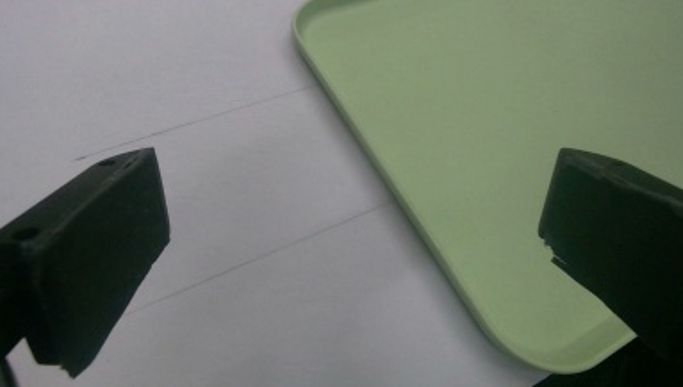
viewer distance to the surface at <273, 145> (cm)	22.2
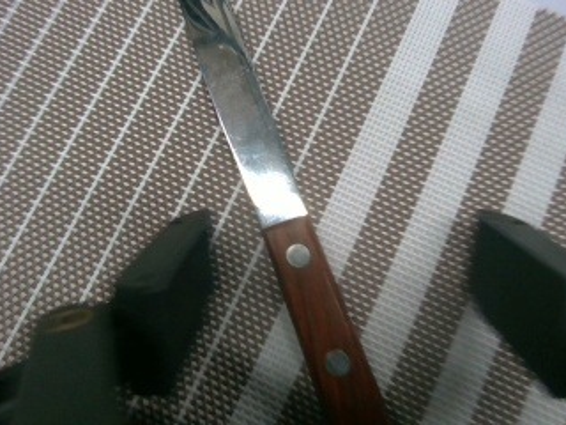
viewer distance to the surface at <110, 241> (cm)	11.0
